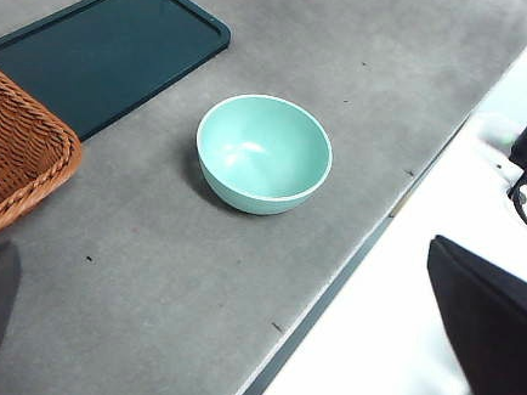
Operator: In the frame, is the bowl near (262, 151) right or left of the jaws?
Robot: right
Operator: The wicker basket near (11, 113) doesn't move. Which way, right or left, does the bowl near (262, 151) need to travel in the image to reach it?
Robot: left
